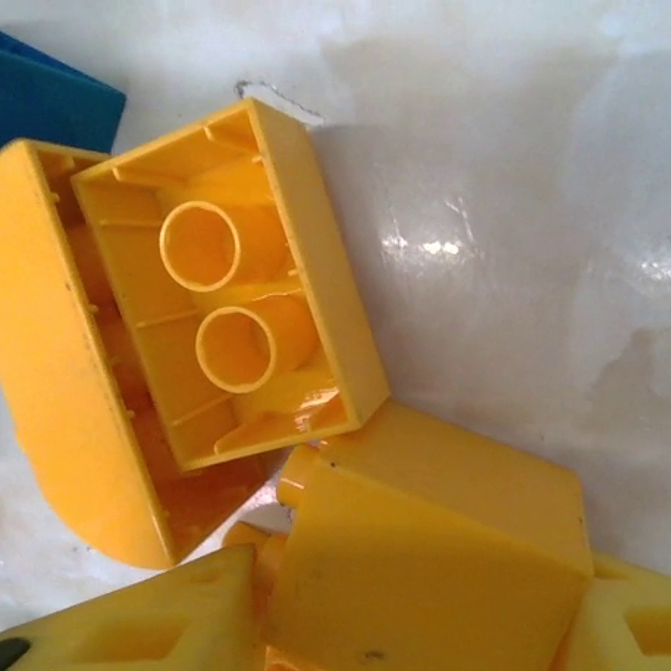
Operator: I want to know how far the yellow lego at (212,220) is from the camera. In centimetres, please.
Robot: Approximately 8.6 centimetres.
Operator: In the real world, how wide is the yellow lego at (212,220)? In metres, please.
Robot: Approximately 0.036 metres.
